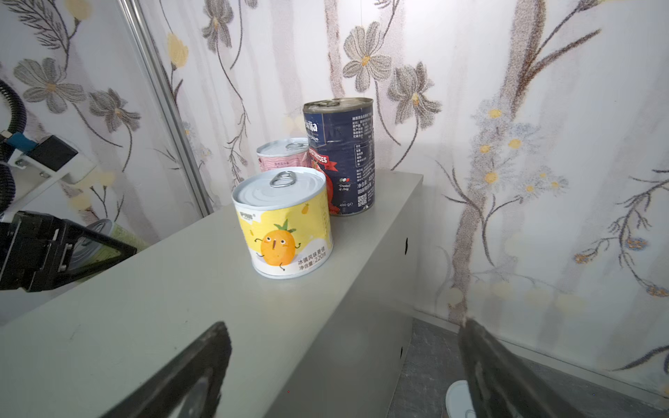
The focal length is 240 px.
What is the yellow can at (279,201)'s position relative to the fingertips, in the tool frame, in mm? Shift 45 millimetres left, 9 millimetres up and 94 millimetres forward.
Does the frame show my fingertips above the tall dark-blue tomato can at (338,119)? No.
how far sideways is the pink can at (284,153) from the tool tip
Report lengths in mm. Looks like 66 millimetres left.
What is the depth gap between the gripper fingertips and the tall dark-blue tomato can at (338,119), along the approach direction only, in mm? 165 millimetres along the approach axis.
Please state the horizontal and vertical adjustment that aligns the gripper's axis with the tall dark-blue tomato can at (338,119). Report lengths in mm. Jog 2 millimetres left and 52 millimetres up.
